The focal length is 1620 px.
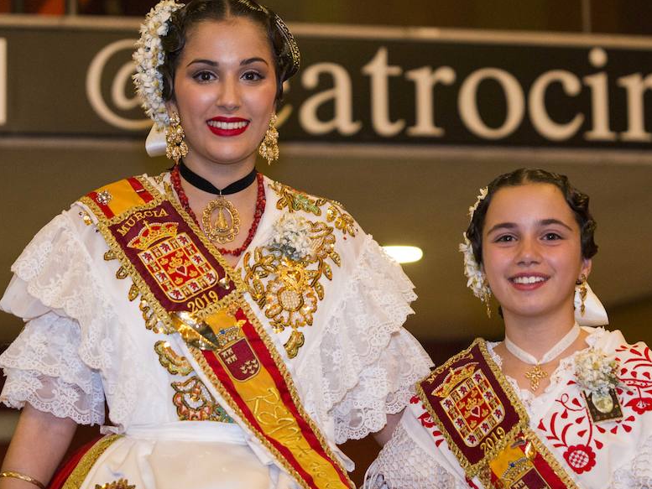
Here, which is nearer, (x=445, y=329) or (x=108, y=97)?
(x=108, y=97)

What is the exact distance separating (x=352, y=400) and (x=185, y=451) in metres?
0.32

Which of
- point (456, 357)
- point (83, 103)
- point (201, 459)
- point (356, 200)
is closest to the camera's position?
point (201, 459)

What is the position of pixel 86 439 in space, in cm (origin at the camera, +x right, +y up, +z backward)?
(-123, -100, -839)

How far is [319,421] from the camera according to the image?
216 cm

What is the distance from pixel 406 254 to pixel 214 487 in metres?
4.34

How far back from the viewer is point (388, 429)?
243cm

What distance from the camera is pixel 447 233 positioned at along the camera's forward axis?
19.5 ft

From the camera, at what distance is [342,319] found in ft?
7.28

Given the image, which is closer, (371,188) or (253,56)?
(253,56)

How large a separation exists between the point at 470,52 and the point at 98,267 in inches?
104

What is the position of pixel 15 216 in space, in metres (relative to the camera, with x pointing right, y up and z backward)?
(-1.04, 0.09, -5.46)

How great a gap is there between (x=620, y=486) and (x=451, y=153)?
2.44m

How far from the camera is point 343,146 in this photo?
457cm

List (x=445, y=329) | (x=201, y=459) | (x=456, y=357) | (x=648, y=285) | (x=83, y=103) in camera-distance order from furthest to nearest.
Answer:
(x=445, y=329) → (x=648, y=285) → (x=83, y=103) → (x=456, y=357) → (x=201, y=459)

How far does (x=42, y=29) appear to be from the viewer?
14.8 ft

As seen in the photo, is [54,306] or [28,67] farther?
[28,67]

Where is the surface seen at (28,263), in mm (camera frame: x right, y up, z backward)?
(-393, -26, -2168)

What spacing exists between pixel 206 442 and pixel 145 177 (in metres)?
0.43

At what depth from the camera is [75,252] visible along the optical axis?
219cm

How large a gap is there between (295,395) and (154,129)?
0.42m

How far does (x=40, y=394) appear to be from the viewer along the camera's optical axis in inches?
84.5

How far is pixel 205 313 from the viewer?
2.14 meters
